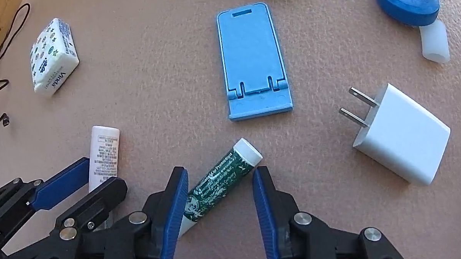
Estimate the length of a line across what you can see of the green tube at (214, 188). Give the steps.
Physical size: about 1.5 cm
Opposite edges: (203, 177), (223, 197)
Apparent size = sqrt((223 - 203)^2 + (197 - 177)^2) = 28 px
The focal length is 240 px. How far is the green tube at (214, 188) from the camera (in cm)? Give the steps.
Depth = focal length * physical size / apparent size = 240 * 1.5 / 28 = 12.9 cm
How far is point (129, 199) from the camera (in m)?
0.146
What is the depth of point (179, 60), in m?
0.159
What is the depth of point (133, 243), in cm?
6.4
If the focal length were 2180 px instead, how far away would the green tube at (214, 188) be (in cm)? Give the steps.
Depth = focal length * physical size / apparent size = 2180 * 1.5 / 28 = 116.8 cm
